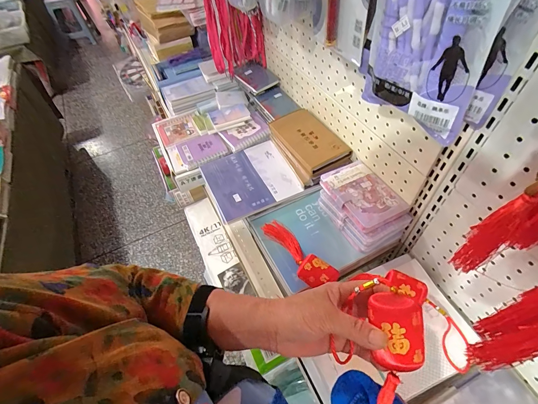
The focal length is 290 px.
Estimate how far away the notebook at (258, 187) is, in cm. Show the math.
Edges: (211, 198), (290, 166)
Physical size ≈ 19.6 cm
Apparent size = √((290 − 211)² + (198 − 166)²) = 85 px
Depth = focal length × physical size / apparent size = 290 × 19.6 / 85 = 66.9 cm
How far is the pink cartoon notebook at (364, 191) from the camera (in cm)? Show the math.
Edges: (339, 168), (389, 221)
Physical size ≈ 13.8 cm
Apparent size = √((389 − 339)² + (221 − 168)²) = 73 px
Depth = focal length × physical size / apparent size = 290 × 13.8 / 73 = 54.8 cm
